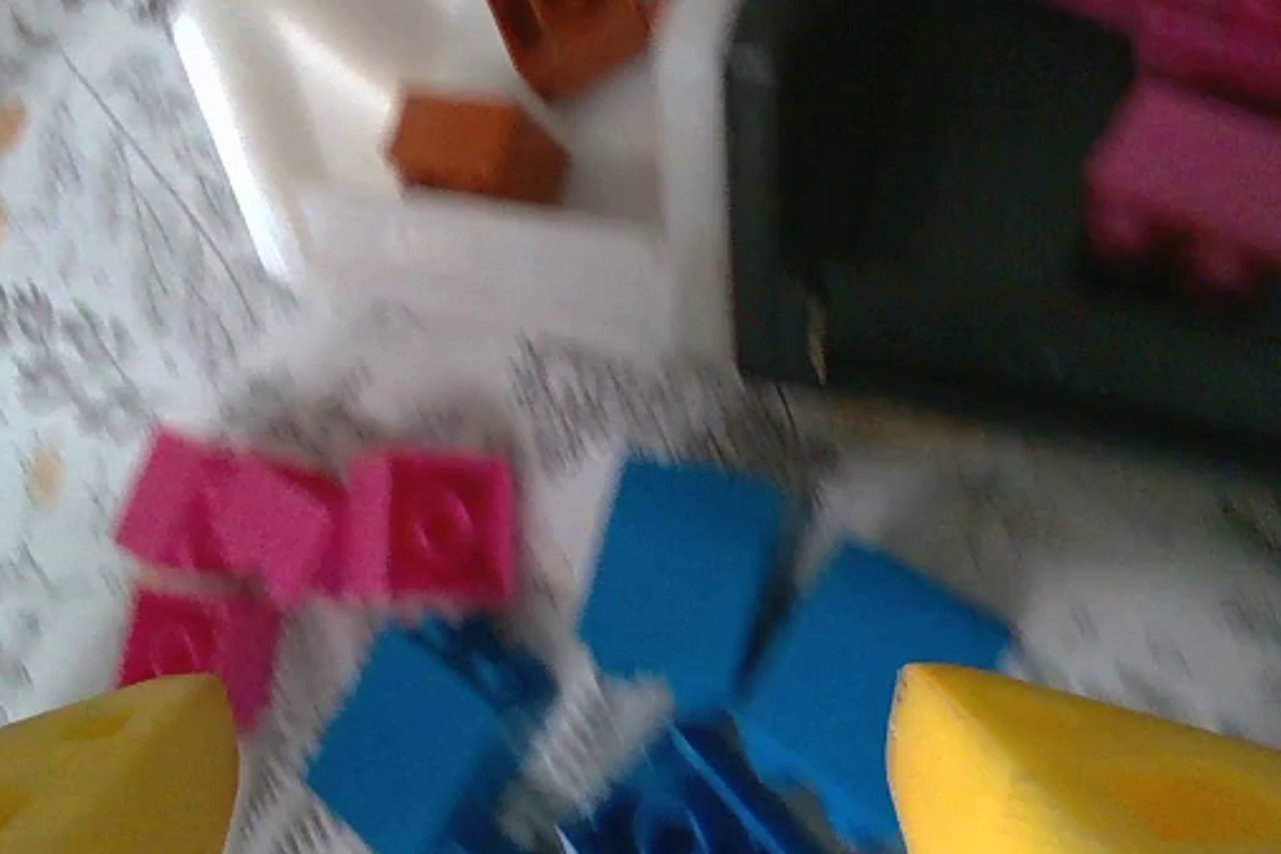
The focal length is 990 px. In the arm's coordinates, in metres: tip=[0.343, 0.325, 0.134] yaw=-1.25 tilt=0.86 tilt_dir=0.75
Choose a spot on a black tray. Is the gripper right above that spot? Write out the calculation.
Black tray: pixel (926, 147)
Spot straight below the gripper: (779, 695)
Offset right in the image ~ 0.035 m
Offset up in the image ~ 0.108 m
Image right, in the arm's axes = (cos(yaw), sin(yaw)) = (cos(-1.25), sin(-1.25)) = (0.315, -0.949)
Image up, in the arm's axes = (-sin(yaw), cos(yaw)) = (0.949, 0.315)
Move = offset right * image right + offset up * image up = 0.035 * (0.315, -0.949) + 0.108 * (0.949, 0.315) = (0.114, 0.001) m
Goal = tip + move = (0.343, 0.325) + (0.114, 0.001) = (0.457, 0.326) m
Distance to move = sqrt(0.114**2 + 0.001**2) = 0.114 m
Lined up (within 0.02 m)? 0.114 >= 0.02, so no
